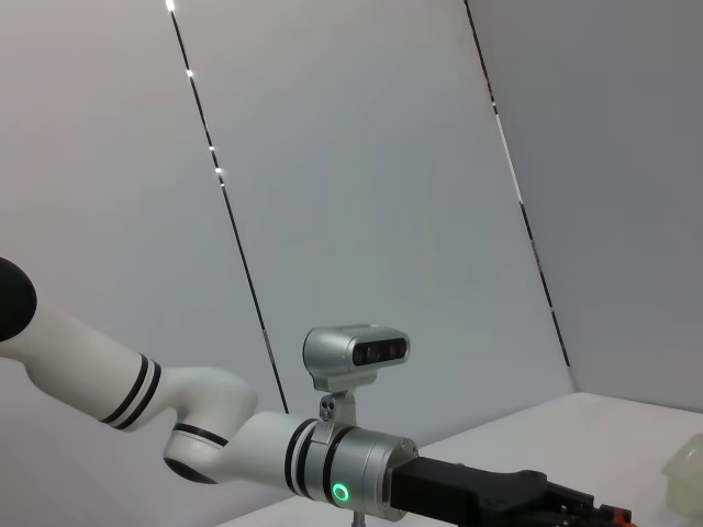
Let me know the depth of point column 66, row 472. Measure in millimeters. 805 millimeters
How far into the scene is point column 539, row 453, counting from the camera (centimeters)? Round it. 75 centimeters
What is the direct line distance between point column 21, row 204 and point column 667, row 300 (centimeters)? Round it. 77 centimeters
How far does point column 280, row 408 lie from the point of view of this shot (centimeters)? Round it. 89 centimeters
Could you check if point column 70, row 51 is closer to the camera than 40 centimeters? no
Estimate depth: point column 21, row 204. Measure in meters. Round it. 0.82 meters
